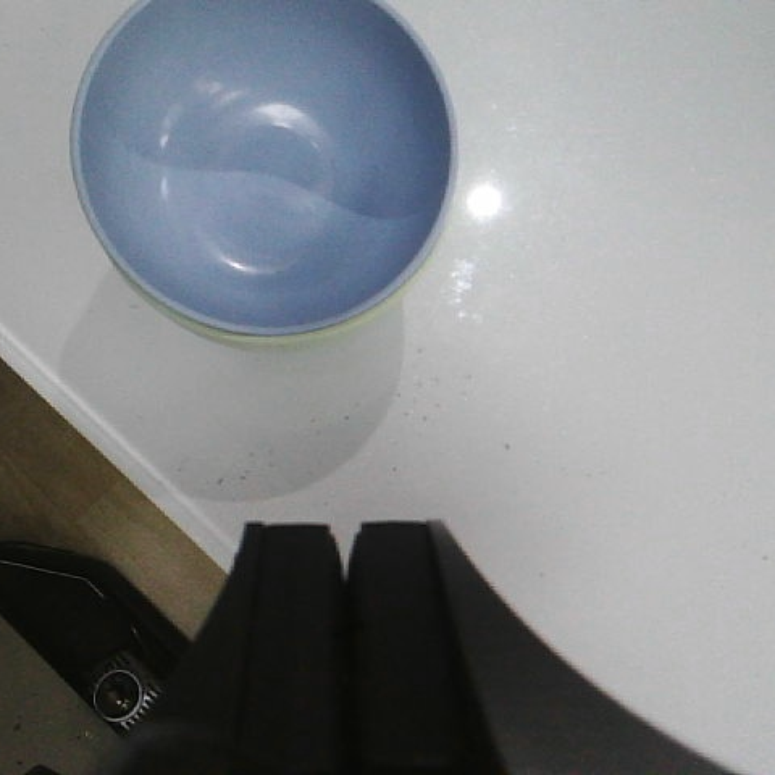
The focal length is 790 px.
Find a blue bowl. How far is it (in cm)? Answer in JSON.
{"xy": [262, 141], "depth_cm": 33.8}
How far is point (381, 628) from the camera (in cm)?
9.3
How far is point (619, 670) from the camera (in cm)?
29.5
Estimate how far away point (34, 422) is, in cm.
103.4
